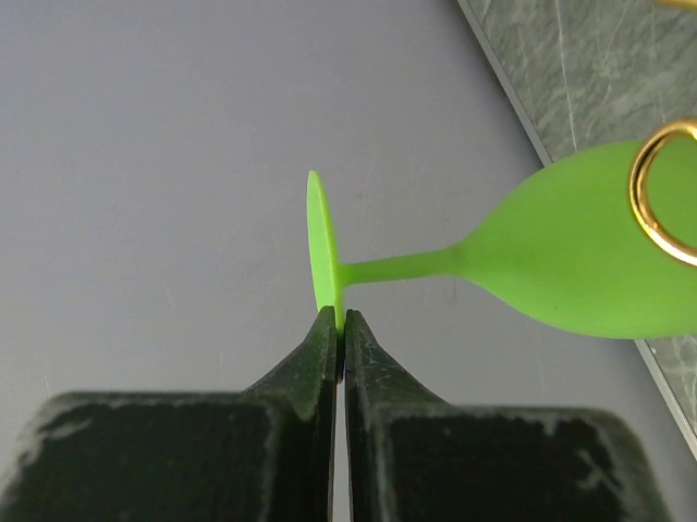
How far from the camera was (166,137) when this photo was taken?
33.6 centimetres

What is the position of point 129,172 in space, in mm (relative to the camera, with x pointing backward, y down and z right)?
(-317, -69, -164)

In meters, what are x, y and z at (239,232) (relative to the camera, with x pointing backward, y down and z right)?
(-0.330, -0.025, -0.084)

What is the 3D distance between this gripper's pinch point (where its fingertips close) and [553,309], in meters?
0.076

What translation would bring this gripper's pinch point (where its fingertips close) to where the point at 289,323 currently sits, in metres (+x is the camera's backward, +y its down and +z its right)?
(-0.170, 0.026, -0.045)

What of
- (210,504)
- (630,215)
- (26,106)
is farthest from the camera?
(26,106)

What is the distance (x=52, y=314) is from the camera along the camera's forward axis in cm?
27.2

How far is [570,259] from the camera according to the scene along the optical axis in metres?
0.149

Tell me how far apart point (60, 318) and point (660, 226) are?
12.60 inches

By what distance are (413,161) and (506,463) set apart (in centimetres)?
39.7

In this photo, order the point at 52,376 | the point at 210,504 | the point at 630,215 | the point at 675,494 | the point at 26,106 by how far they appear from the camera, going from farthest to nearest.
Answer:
the point at 675,494
the point at 26,106
the point at 52,376
the point at 630,215
the point at 210,504

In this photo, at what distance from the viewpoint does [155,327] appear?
0.289 metres

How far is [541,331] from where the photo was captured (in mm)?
391

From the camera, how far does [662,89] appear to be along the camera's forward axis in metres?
0.319

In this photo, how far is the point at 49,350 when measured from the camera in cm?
26.5

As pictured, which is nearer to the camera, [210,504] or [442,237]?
[210,504]

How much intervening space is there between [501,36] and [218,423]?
495mm

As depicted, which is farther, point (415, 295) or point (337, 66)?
point (337, 66)

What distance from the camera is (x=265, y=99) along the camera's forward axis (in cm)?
37.8

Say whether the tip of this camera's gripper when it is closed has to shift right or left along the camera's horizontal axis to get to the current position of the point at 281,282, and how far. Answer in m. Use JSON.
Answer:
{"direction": "left", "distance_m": 0.052}

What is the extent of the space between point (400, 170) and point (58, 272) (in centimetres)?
28.5

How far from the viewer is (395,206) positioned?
0.384 metres

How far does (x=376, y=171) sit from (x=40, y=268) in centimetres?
26.9

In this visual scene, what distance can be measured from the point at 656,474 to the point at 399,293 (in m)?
0.293

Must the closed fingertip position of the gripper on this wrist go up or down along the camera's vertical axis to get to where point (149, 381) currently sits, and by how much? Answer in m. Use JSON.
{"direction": "down", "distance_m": 0.058}

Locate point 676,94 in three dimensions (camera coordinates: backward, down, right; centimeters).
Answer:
(-31.2, -12.6, 24.4)
